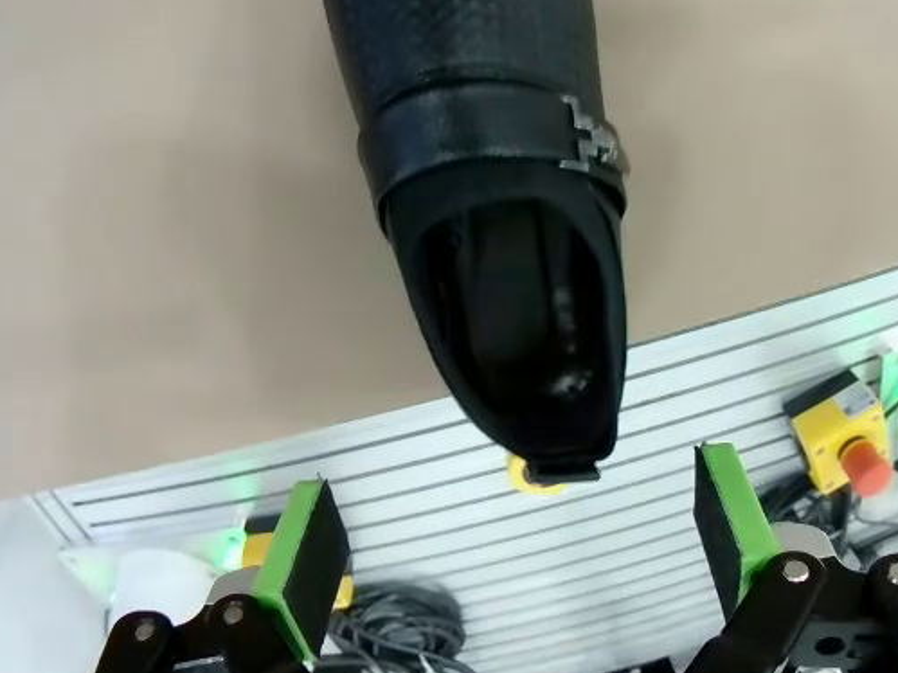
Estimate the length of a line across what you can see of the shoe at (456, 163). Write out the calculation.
Physical span ≈ 7.4 cm
Edges: (367, 183), (614, 130)
Span in the image = √((614 − 367)² + (183 − 130)²) = 253 px
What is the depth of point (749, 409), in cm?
53.5
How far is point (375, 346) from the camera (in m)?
0.295
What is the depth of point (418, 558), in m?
0.577
